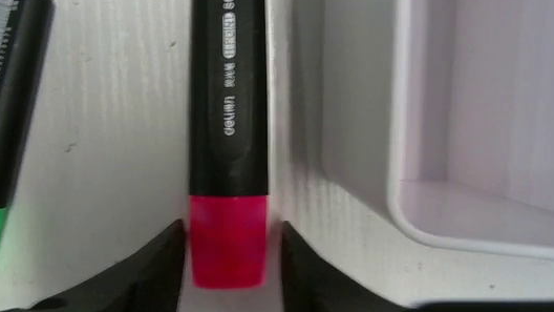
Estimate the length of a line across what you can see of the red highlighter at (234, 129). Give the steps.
True size ≈ 2.5 cm
Opposite edges: (190, 129), (267, 129)
Size in pixels = 267 - 190 = 77 px
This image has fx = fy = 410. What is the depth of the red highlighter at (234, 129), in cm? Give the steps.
Distance = focal length · true size / size in pixels = 410 · 2.5 / 77 = 13.3 cm
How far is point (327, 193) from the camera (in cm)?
15.1
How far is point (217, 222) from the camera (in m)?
0.135
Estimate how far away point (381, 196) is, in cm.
8.7
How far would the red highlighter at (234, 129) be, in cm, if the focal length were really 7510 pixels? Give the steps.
Distance = focal length · true size / size in pixels = 7510 · 2.5 / 77 = 243.8 cm
